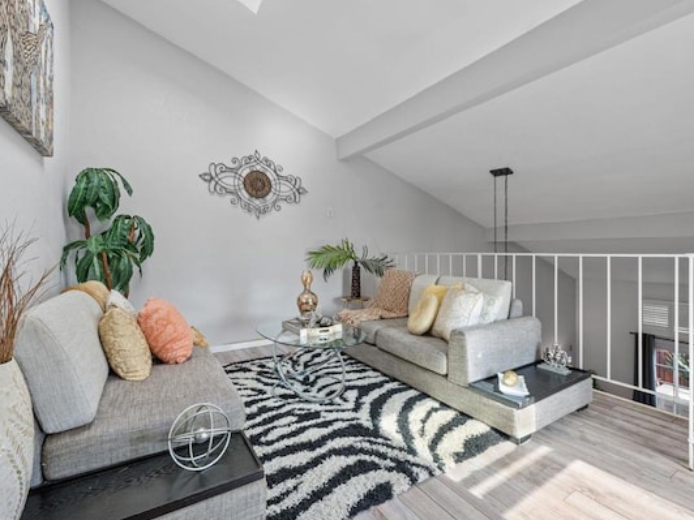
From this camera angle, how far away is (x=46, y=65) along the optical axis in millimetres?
2036

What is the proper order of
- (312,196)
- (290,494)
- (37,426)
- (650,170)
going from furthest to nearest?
(312,196), (650,170), (290,494), (37,426)

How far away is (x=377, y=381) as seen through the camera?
278cm

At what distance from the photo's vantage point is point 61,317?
1382 mm

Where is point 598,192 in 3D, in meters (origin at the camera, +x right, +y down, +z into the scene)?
(2.69, -0.73, 3.73)

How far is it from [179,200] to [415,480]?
318cm

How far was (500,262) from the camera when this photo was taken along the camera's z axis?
619 cm

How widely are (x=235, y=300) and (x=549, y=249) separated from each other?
15.2ft

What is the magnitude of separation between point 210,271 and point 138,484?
2672 millimetres

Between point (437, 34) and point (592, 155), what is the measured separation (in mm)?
1900

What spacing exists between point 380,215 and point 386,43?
241cm

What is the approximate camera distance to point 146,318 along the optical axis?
1977 mm

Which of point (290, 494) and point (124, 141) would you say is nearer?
point (290, 494)

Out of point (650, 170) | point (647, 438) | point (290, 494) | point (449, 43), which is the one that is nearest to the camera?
point (290, 494)

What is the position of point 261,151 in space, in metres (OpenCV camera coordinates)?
(-0.95, -1.22, 3.96)

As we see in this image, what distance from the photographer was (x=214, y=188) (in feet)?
12.1

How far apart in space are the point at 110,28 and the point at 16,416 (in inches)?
139

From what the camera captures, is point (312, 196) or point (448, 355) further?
point (312, 196)

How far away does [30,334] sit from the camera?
120 cm

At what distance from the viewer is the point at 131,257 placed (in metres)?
2.81

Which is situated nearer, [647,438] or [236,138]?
[647,438]

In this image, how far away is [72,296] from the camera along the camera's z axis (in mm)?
1695

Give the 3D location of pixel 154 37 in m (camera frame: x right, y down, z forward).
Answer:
(-1.83, -2.13, 3.37)
